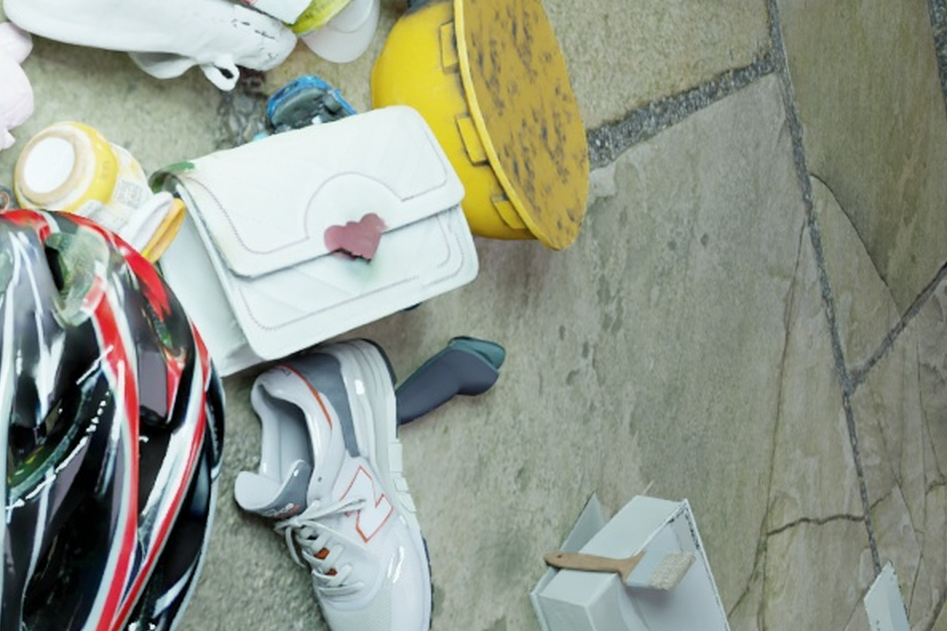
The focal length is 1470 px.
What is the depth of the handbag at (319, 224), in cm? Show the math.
Edge pixels: (167, 278), (462, 184)
Physical size ≈ 20.5 cm
Size in the image = √((462 − 167)² + (278 − 184)²) = 310 px
Distance from the camera = focal length × physical size / size in the image = 1470 × 20.5 / 310 = 97.2 cm
